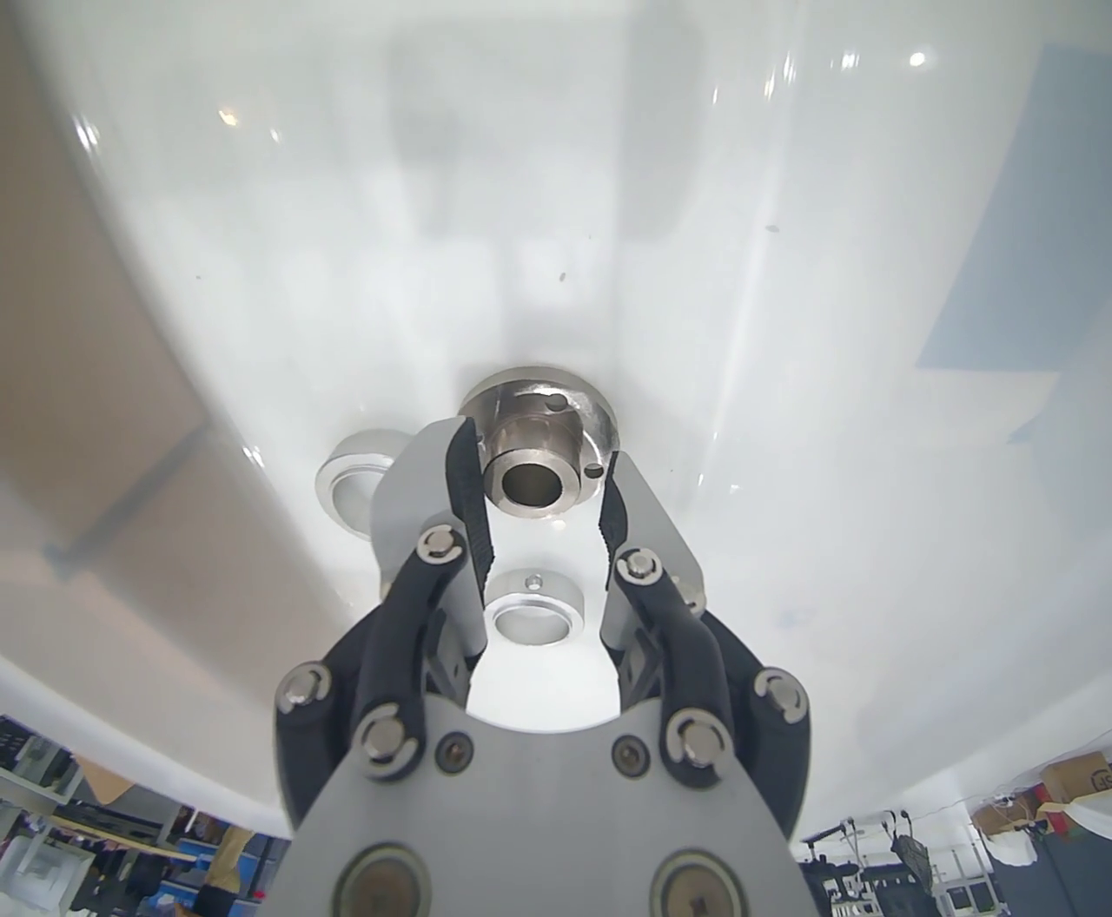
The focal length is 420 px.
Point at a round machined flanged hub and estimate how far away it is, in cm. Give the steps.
Pixel: (546, 428)
Edges: (521, 367), (567, 508)
Size in pixels = sqrt((567 - 521)**2 + (508 - 367)**2) = 148 px
Physical size ~ 4.6 cm
Depth = focal length * physical size / size in pixels = 420 * 4.6 / 148 = 13.1 cm
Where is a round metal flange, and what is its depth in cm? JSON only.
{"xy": [349, 476], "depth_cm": 15.4}
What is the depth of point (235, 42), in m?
0.08
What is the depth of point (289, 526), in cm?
18.2
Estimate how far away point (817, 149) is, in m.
0.09
